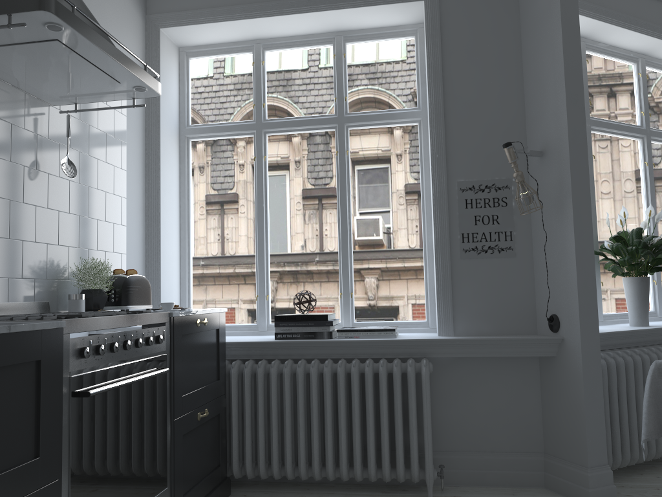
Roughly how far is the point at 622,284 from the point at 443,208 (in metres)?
1.69

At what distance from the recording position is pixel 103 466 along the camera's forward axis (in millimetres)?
1989

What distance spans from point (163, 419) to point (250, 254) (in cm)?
163

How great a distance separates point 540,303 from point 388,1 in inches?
80.1

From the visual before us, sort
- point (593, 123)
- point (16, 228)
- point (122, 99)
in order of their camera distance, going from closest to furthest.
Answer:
point (16, 228)
point (122, 99)
point (593, 123)

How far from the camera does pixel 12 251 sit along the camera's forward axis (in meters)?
2.46

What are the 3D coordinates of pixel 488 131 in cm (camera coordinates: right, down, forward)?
(93, -69, 338)

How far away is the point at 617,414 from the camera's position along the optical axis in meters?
3.21

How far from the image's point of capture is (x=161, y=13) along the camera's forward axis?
3.77 metres

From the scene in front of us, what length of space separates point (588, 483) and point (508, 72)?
2.28 m

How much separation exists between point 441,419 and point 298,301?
119cm

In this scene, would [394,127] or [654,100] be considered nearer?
[394,127]

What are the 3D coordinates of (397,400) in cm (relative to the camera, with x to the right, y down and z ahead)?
(36, 82, 310)

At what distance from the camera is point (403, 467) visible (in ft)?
10.1

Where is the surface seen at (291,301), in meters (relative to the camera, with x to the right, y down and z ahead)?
(-0.26, 0.35, 3.85)

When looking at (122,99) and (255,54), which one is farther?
(255,54)

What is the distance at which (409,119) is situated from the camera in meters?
3.78

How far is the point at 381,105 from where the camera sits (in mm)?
3849

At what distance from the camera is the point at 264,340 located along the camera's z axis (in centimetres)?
341

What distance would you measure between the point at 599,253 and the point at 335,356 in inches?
74.9

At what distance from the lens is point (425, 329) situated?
3.66 meters

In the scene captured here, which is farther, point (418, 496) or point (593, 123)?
point (593, 123)

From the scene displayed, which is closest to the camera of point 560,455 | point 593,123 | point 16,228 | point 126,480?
point 126,480
